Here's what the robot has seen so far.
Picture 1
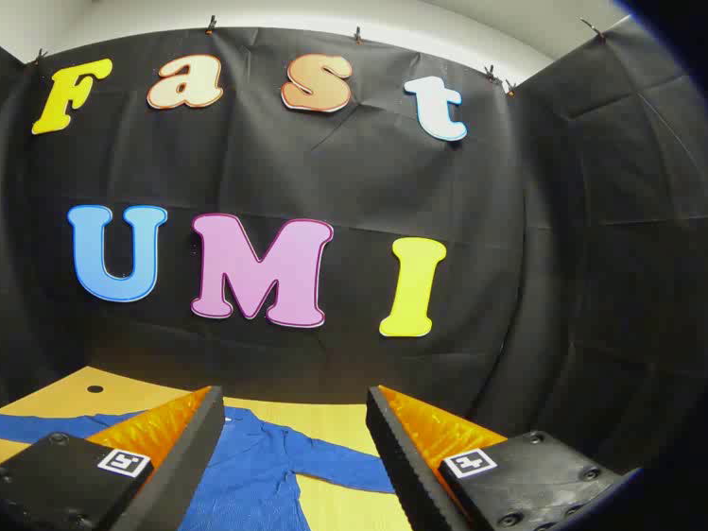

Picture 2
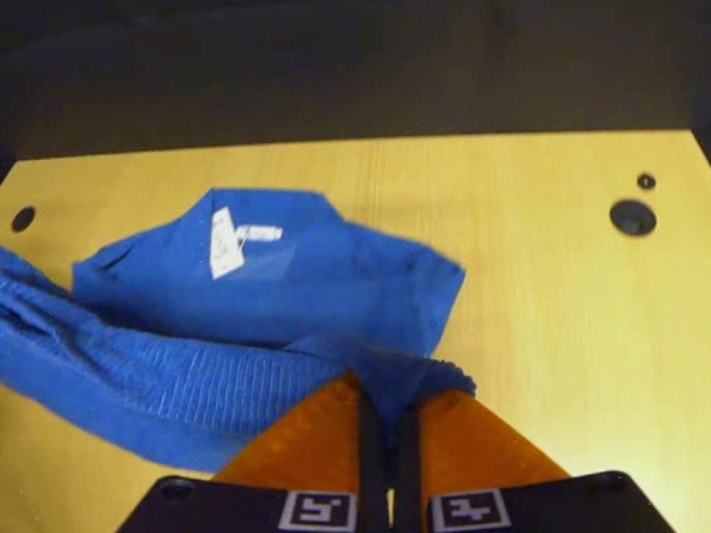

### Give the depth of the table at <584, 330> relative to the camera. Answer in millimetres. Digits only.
384

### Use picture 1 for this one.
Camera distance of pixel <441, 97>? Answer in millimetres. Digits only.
938

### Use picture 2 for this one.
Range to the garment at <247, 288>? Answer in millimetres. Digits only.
472

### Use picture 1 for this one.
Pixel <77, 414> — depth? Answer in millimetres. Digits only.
453

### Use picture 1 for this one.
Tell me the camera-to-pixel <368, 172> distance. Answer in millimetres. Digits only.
869

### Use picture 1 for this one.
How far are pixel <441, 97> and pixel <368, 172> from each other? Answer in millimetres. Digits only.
493

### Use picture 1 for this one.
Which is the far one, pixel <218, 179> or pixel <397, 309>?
pixel <397, 309>

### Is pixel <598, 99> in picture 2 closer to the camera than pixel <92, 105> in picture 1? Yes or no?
yes

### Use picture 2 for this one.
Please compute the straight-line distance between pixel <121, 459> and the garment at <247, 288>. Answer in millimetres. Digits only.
257

